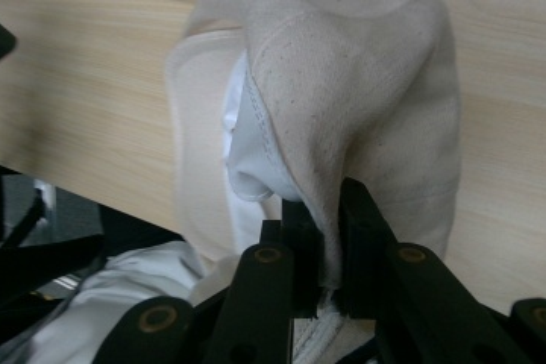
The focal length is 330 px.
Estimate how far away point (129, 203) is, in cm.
35.3
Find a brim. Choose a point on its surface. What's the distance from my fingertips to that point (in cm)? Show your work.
Where the fingertips would meet: pixel (318, 201), depth ≈ 11.2 cm
Brim: pixel (202, 58), depth ≈ 27.7 cm
Forward = object depth − fingertip depth = 27.7 − 11.2 = 16.5 cm
Right of the fingertips ≈ -8.4 cm
Down from the fingertips ≈ -11.0 cm
Total distance = √(forward² + right² + down²) = √(16.5² + (-8.4)² + (-11.0)²) = 21.5 cm
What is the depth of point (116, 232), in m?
0.411
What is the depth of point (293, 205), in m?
0.090
